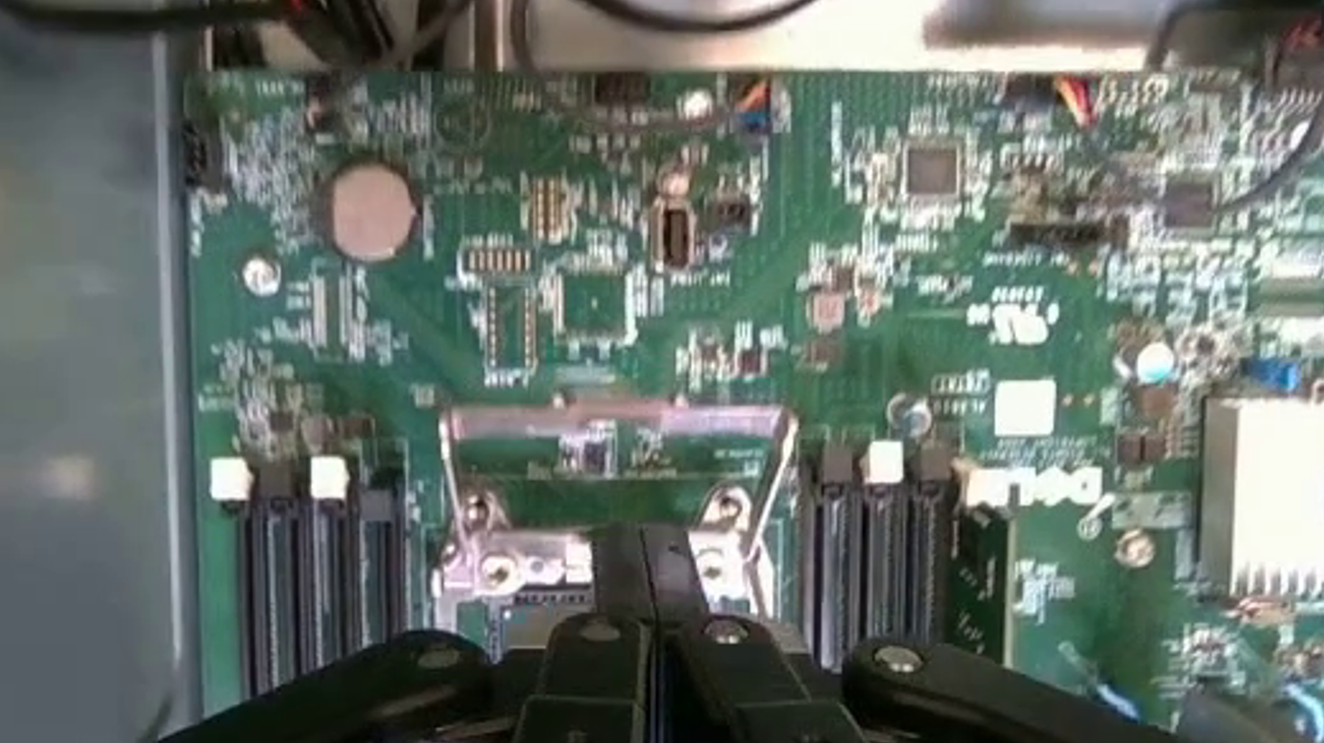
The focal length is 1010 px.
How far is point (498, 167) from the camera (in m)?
0.22
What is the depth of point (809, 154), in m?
0.22
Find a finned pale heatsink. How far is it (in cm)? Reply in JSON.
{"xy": [1292, 488], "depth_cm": 21.5}
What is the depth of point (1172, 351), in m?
0.22
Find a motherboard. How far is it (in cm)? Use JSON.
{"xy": [899, 261], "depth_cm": 22.1}
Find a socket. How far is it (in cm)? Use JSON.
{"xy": [618, 481], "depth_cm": 22.4}
